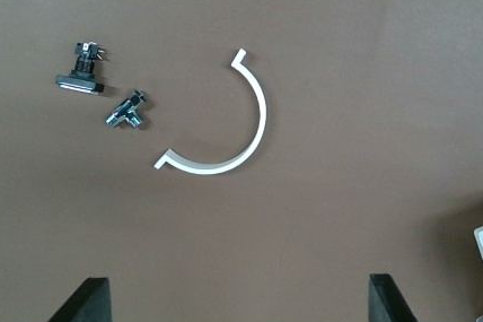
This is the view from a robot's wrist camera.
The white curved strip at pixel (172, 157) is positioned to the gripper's left.
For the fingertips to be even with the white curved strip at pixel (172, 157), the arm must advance 42.2 centimeters.
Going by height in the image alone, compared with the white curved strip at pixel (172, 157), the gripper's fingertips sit lower.
